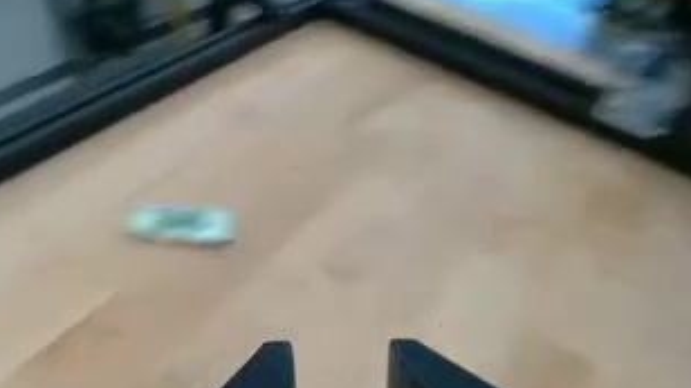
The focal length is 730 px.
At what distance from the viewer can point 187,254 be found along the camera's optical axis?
415mm

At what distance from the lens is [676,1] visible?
42.2 cm

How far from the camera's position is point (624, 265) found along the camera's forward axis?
515 millimetres

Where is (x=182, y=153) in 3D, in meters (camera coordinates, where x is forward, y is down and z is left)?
(0.494, -0.028, 0.113)

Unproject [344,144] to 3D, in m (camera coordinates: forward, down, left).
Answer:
(0.556, -0.037, 0.003)

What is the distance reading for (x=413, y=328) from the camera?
1.354ft

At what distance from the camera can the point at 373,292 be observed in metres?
0.429

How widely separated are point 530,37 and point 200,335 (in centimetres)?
54.3

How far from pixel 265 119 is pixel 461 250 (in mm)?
180

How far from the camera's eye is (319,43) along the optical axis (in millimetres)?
686

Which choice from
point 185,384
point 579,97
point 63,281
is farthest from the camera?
point 579,97

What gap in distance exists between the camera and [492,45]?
74.2 cm

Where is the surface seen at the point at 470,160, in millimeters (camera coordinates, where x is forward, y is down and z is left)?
(582, -25, -95)

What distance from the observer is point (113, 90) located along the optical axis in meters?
0.504

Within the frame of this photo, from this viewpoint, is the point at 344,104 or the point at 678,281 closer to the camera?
the point at 678,281

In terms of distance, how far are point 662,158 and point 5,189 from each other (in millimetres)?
528

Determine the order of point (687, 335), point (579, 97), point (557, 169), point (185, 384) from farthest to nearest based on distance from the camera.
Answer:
point (579, 97) → point (557, 169) → point (687, 335) → point (185, 384)

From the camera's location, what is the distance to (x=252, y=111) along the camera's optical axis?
22.16 inches

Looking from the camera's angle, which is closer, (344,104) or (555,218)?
(555,218)

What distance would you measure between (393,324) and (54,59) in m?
2.146

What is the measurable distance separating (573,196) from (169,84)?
0.319 meters

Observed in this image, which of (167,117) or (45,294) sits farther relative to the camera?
(167,117)

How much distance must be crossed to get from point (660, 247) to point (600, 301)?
9.9 cm
